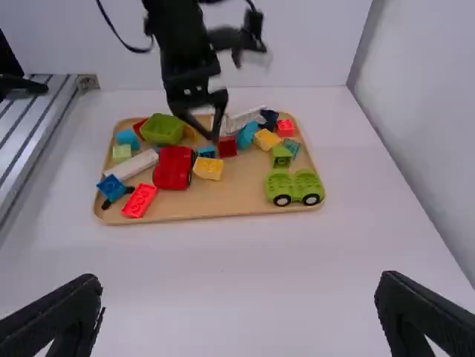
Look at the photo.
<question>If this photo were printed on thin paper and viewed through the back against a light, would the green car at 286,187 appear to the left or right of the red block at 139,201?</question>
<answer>Left</answer>
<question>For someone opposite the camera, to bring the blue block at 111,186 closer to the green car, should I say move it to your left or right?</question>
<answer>Left</answer>
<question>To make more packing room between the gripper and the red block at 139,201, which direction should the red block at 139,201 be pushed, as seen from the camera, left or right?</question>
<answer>Left</answer>
